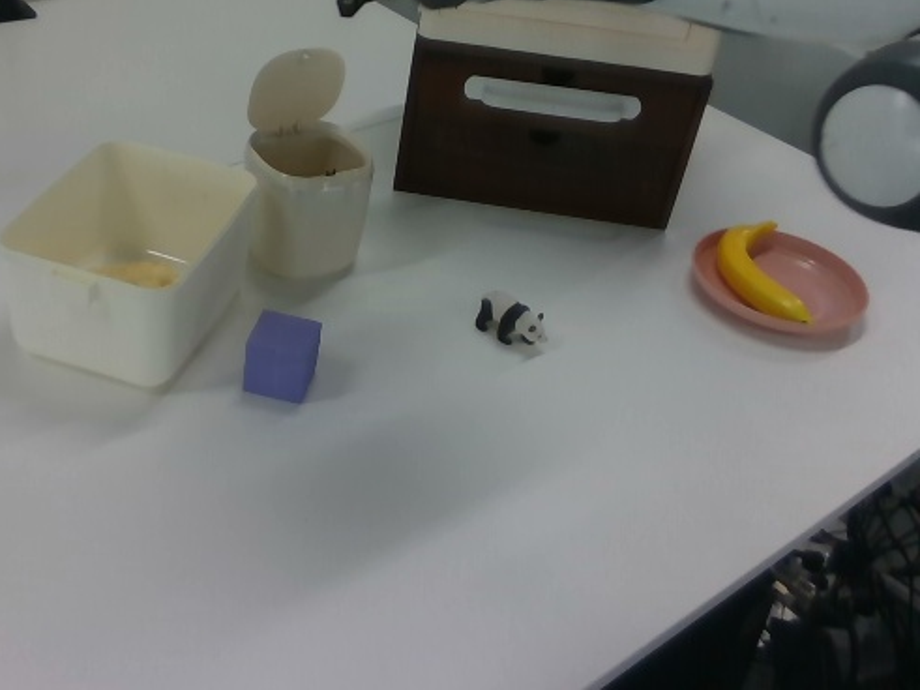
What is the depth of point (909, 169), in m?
0.597
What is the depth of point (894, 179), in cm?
60.4
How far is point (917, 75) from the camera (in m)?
0.596
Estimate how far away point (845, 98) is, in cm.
62.5
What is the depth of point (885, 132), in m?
0.601
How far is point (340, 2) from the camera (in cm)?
118.3
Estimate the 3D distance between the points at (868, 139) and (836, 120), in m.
0.025
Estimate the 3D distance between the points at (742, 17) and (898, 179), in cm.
17.8
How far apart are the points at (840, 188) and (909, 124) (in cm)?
6.2
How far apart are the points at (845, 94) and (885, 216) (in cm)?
7.0
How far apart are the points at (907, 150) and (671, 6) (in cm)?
21.0
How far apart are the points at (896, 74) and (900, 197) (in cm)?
6.5
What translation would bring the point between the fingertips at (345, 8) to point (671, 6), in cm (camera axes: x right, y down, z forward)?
20.7, 8.8, -43.9
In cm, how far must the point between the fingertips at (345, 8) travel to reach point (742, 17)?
53.0
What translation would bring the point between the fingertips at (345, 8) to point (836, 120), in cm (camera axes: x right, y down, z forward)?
25.8, 17.7, -56.8
